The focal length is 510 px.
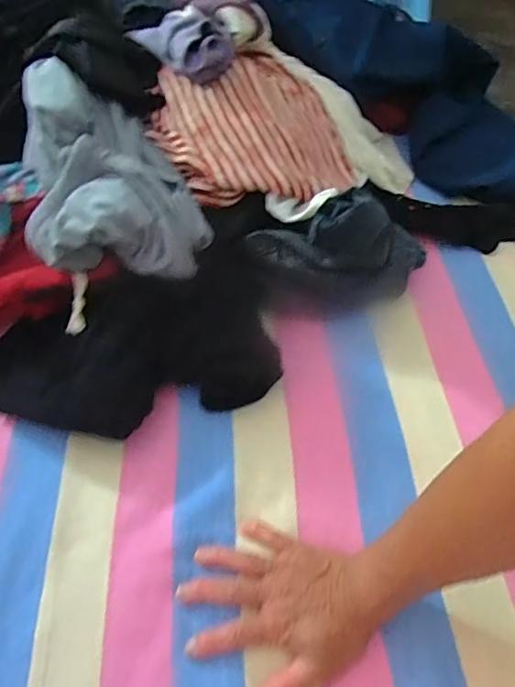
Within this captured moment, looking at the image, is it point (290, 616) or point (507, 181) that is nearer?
point (290, 616)

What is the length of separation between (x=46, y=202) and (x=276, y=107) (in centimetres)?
26.8

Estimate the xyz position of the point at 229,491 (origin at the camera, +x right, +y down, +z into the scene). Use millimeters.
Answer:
(-26, 136, 471)

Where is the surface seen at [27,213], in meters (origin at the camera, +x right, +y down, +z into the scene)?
(-0.255, -0.144, 0.572)

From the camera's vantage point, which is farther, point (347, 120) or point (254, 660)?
point (347, 120)

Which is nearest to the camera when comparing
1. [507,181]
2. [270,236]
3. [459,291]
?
[270,236]

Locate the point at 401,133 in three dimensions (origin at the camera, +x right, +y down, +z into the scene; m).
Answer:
(0.223, -0.325, 0.794)

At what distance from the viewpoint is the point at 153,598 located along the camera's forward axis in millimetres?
418

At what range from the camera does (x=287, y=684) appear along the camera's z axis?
1.244ft

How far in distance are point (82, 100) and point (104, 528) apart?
43.9 centimetres

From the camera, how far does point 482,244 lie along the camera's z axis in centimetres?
65.7

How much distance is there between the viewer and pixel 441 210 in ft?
2.203

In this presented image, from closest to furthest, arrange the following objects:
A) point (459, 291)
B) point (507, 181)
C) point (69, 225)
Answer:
point (69, 225) → point (459, 291) → point (507, 181)

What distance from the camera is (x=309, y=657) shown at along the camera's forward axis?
38.2 centimetres

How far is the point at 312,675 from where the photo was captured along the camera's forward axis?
1.246ft

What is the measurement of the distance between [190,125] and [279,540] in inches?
17.55

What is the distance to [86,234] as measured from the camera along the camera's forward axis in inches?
18.90

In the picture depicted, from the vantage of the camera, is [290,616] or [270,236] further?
[270,236]

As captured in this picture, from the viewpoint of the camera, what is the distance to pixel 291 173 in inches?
21.43

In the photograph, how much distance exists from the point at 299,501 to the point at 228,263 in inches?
9.83

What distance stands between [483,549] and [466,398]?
0.225 metres

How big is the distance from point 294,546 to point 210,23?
544 millimetres

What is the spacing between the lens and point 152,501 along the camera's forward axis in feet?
1.516
